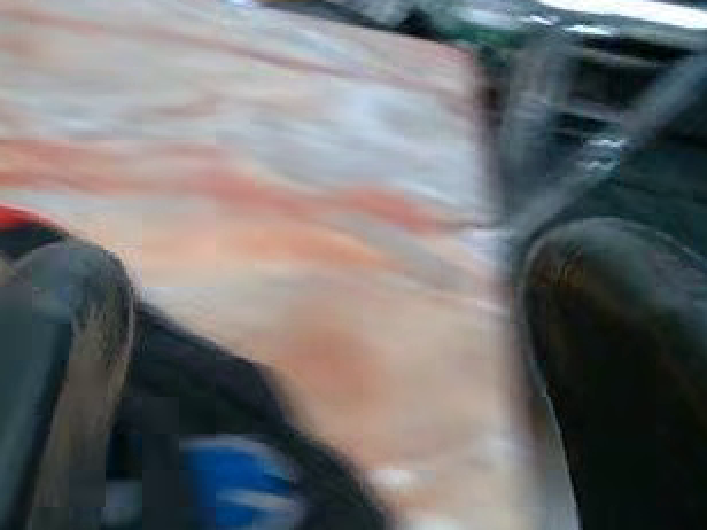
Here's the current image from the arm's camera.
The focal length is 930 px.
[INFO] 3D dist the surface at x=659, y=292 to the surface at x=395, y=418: 24.5 centimetres
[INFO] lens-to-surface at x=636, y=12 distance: 54.5 centimetres
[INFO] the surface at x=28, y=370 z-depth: 6.5 centimetres
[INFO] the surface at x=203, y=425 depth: 27.8 centimetres
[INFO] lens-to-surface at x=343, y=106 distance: 60.7 centimetres
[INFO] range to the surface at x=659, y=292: 8.1 centimetres
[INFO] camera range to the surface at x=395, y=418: 32.1 centimetres
